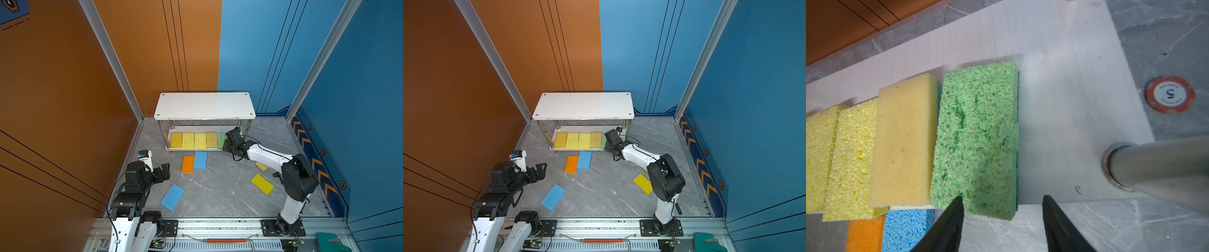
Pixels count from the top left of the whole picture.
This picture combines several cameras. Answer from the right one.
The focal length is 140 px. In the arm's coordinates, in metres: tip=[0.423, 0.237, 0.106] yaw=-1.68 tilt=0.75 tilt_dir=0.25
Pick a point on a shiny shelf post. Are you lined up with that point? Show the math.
Shiny shelf post: pixel (1155, 161)
Where the gripper would land, going straight down: (1006, 198)
Error right in the picture ≈ 0.079 m
Error up in the picture ≈ 0.026 m
Picture right, in the arm's axes = (cos(yaw), sin(yaw)) = (cos(-1.68), sin(-1.68)) = (-0.109, -0.994)
Picture up, in the arm's axes = (-sin(yaw), cos(yaw)) = (0.994, -0.109)
Move = error right × picture right + error up × picture up = 0.079 × (-0.109, -0.994) + 0.026 × (0.994, -0.109) = (0.017, -0.081) m
New position = tip + move = (0.423, 0.237) + (0.017, -0.081) = (0.440, 0.156) m
Distance to move = √(0.017² + (-0.081)²) = 0.083 m
Lined up (within 0.02 m)? 0.083 ≥ 0.02, so no
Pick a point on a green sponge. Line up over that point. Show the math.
Green sponge: pixel (978, 135)
Where the gripper would land, going straight down: (1006, 198)
Error right in the picture ≈ -0.023 m
Error up in the picture ≈ 0.045 m
Picture right, in the arm's axes = (cos(yaw), sin(yaw)) = (cos(-1.68), sin(-1.68)) = (-0.109, -0.994)
Picture up, in the arm's axes = (-sin(yaw), cos(yaw)) = (0.994, -0.109)
Move = error right × picture right + error up × picture up = -0.023 × (-0.109, -0.994) + 0.045 × (0.994, -0.109) = (0.047, 0.018) m
New position = tip + move = (0.423, 0.237) + (0.047, 0.018) = (0.470, 0.255) m
Distance to move = √(0.047² + 0.018²) = 0.050 m
Lined up already (within 0.02 m)? 0.050 ≥ 0.02, so no
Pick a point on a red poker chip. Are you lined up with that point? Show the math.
Red poker chip: pixel (1170, 94)
Where the gripper would land, going straight down: (1006, 198)
Error right in the picture ≈ 0.160 m
Error up in the picture ≈ 0.087 m
Picture right, in the arm's axes = (cos(yaw), sin(yaw)) = (cos(-1.68), sin(-1.68)) = (-0.109, -0.994)
Picture up, in the arm's axes = (-sin(yaw), cos(yaw)) = (0.994, -0.109)
Move = error right × picture right + error up × picture up = 0.160 × (-0.109, -0.994) + 0.087 × (0.994, -0.109) = (0.069, -0.169) m
New position = tip + move = (0.423, 0.237) + (0.069, -0.169) = (0.492, 0.068) m
Distance to move = √(0.069² + (-0.169)²) = 0.183 m
Lined up (within 0.02 m)? 0.183 ≥ 0.02, so no
